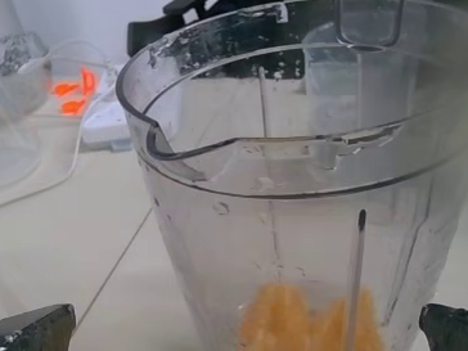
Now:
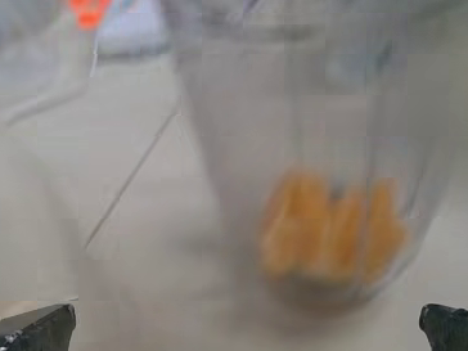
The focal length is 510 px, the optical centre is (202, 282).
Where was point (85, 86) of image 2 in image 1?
[66, 177]
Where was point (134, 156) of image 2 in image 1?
[113, 252]
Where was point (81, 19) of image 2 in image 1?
[65, 109]
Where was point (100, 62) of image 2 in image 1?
[82, 151]
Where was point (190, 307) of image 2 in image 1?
out of view
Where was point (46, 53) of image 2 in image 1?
[29, 141]
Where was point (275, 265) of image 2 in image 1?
out of view
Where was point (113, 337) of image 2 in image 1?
out of view
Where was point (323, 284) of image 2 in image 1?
out of view
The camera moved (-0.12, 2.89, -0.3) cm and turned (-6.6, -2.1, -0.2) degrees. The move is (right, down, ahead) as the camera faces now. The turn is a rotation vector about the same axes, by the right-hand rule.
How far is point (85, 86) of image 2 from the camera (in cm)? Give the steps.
Same point in image 1: (66, 177)
Lens distortion: small
With the camera's turn undone = (66, 177) rotated by (6.6, 2.1, 0.2) degrees = (82, 115)
Parallax in y = 115 - 86 = 29 px
Pixels from centre = 115 - 282 = -167 px
Depth = (focal length · move down - pixels from centre · move ahead) / parallax = (510 · 2.89 - (-167) · (-0.3)) / 29 = (1473.9 - 50.1) / 29 = 1423.8 / 29 = 49.1 cm
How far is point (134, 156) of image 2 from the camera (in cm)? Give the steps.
Same point in image 1: (113, 252)
Lens distortion: small
With the camera's turn undone = (113, 252) rotated by (6.6, 2.1, 0.2) degrees = (131, 192)
Parallax in y = 192 - 156 = 36 px
Pixels from centre = 192 - 282 = -90 px
Depth = (focal length · move down - pixels from centre · move ahead) / parallax = (510 · 2.89 - (-90) · (-0.3)) / 36 = (1473.9 - 27) / 36 = 1446.9 / 36 = 40.2 cm
